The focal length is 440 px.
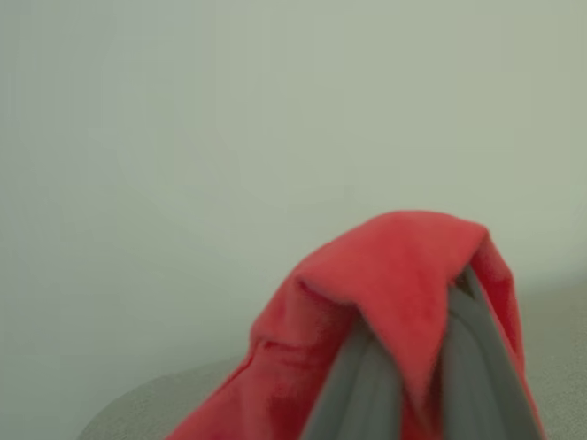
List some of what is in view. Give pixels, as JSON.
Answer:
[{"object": "red garment", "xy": [373, 272]}]

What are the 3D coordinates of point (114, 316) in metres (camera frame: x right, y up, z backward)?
(-0.201, -0.112, -0.565)

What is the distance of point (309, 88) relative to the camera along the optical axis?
44.8 cm

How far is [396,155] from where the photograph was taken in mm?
492

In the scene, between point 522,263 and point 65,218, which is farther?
point 522,263

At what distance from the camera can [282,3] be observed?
0.41m

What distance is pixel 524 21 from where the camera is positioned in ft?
1.39

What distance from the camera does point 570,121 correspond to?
486 millimetres

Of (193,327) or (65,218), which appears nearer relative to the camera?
(65,218)

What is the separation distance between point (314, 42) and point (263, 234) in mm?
222

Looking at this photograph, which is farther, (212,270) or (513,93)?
(212,270)

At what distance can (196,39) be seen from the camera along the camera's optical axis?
419mm

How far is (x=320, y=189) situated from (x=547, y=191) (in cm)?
30.8

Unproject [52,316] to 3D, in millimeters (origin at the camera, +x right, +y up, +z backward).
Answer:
(-260, -107, -553)

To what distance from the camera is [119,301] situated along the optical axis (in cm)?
55.4

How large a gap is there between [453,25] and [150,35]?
0.28m

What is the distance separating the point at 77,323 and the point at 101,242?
0.12 meters

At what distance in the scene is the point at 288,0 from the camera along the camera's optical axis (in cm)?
40.6
